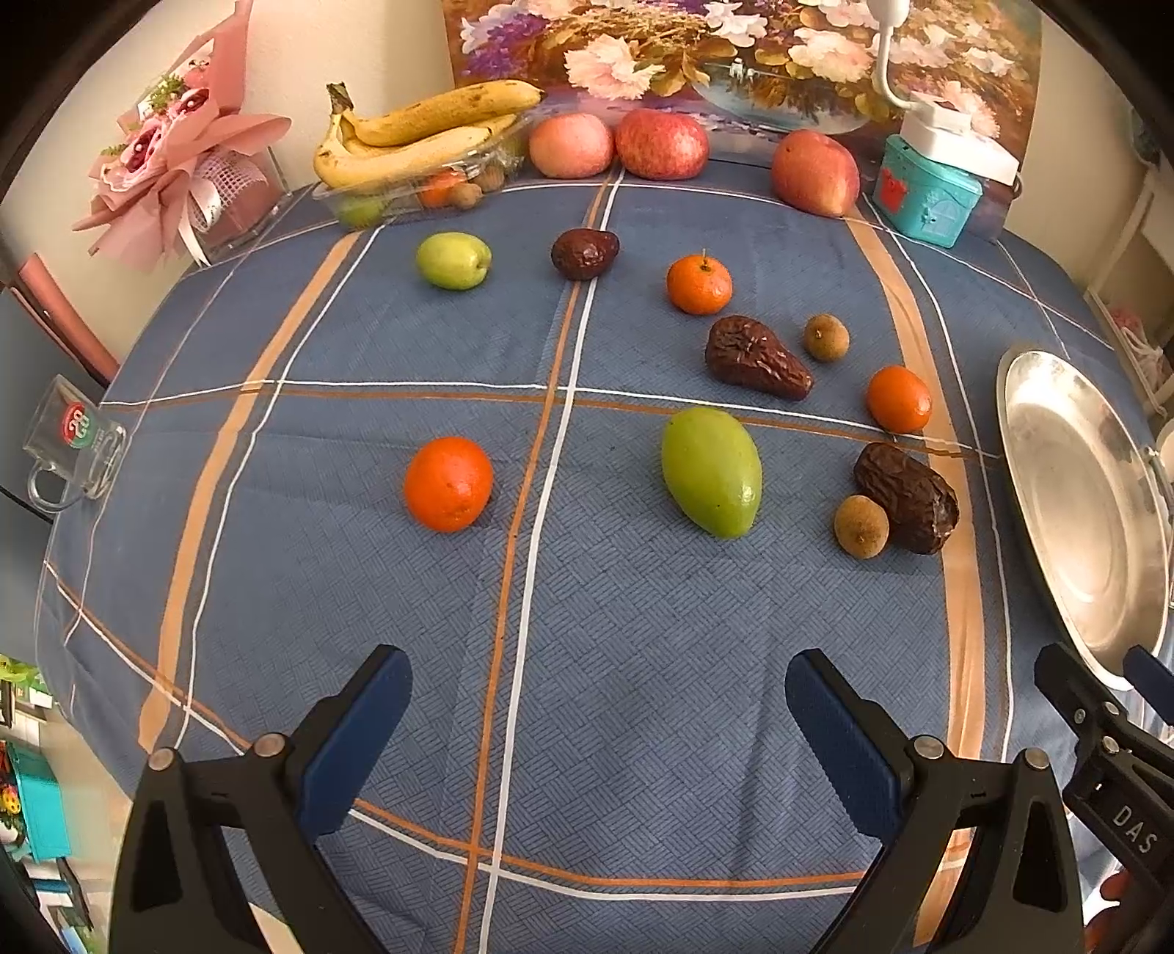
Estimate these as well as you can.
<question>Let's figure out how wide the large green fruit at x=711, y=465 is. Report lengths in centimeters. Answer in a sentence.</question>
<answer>The true width of the large green fruit at x=711, y=465 is 3.8 cm.</answer>
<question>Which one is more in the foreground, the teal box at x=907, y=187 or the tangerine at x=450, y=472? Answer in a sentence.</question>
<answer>Between the teal box at x=907, y=187 and the tangerine at x=450, y=472, the one that comes first in depth is the tangerine.</answer>
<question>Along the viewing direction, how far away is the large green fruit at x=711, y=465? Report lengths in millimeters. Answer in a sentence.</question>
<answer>The large green fruit at x=711, y=465 lies at roughly 163 mm from the camera.</answer>
